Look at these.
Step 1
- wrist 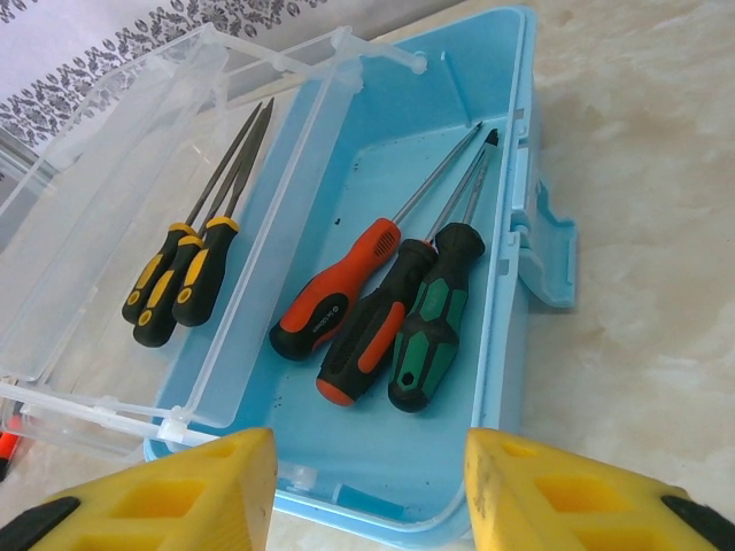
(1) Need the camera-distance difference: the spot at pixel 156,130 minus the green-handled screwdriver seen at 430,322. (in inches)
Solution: 1.7 inches.
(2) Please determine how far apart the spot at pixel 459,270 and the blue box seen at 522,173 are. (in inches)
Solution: 2.6 inches.
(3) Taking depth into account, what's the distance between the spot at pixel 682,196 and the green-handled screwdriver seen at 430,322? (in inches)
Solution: 5.5 inches.
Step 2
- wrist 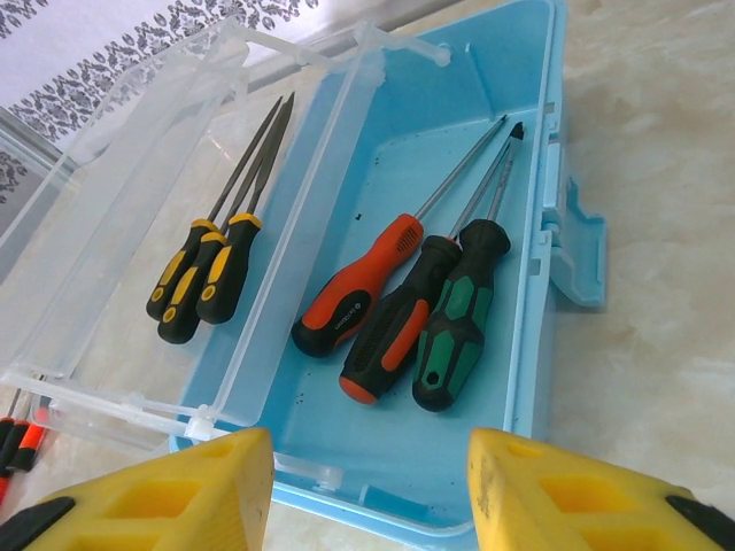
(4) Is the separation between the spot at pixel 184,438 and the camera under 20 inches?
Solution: Yes.
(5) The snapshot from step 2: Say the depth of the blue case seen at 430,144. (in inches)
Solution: 12.7 inches.
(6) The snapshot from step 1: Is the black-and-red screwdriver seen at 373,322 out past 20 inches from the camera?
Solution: No.
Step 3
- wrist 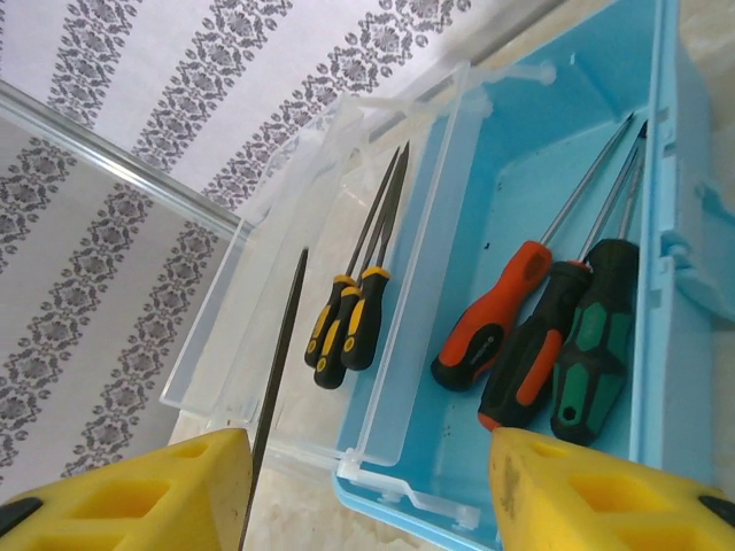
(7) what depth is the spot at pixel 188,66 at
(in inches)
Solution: 23.5 inches.
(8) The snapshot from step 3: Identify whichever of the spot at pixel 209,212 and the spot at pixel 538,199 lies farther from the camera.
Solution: The spot at pixel 209,212.
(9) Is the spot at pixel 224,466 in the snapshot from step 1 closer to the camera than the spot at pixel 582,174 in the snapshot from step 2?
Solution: Yes.
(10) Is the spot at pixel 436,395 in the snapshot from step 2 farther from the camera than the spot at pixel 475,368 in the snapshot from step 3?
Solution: No.
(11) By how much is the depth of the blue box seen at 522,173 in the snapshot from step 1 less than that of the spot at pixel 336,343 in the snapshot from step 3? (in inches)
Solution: 3.1 inches.
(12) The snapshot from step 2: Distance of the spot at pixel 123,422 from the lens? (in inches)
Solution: 13.1 inches.
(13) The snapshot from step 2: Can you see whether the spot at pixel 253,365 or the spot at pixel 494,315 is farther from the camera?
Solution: The spot at pixel 494,315.
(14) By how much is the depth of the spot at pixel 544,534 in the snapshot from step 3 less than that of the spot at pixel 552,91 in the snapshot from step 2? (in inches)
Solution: 5.2 inches.
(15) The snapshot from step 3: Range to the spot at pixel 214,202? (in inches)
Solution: 34.1 inches.
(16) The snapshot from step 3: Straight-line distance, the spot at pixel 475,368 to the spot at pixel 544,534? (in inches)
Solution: 7.7 inches.
